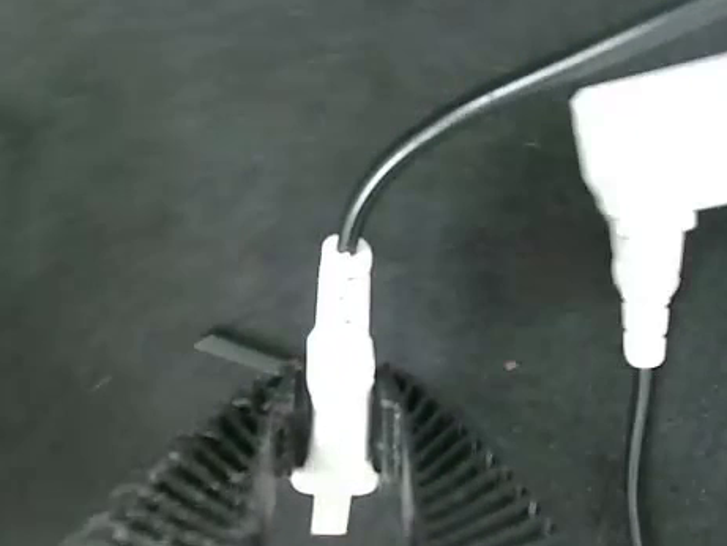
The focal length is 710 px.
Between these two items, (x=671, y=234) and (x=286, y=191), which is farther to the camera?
(x=286, y=191)

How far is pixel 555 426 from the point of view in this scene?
6.85 inches

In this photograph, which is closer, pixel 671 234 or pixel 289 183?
pixel 671 234

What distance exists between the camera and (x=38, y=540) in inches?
7.88

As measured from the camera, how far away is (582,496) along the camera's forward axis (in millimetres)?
178

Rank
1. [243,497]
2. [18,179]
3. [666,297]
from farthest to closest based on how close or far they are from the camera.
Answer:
[18,179] > [666,297] > [243,497]

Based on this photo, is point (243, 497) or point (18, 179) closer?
point (243, 497)

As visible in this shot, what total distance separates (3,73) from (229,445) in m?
0.109

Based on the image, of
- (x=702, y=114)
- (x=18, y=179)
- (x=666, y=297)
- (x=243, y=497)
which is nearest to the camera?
(x=243, y=497)

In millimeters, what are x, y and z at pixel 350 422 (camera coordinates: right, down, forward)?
(-2, 26, 125)

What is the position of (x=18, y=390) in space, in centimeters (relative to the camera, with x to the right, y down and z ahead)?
(-8.9, 3.0, 18.7)

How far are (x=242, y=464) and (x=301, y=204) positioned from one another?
0.250 ft

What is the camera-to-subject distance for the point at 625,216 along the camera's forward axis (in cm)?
13.8

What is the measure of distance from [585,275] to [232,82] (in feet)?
0.295

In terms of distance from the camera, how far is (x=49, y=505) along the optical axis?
0.196 meters

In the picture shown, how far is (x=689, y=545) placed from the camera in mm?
179

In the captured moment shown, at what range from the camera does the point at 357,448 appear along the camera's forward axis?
125 millimetres

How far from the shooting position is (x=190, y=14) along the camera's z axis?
0.156m

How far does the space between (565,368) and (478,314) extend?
0.025 metres

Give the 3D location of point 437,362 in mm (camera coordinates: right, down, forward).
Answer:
(18, 22, 173)

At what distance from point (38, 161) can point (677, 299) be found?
5.90 inches

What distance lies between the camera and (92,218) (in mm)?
172
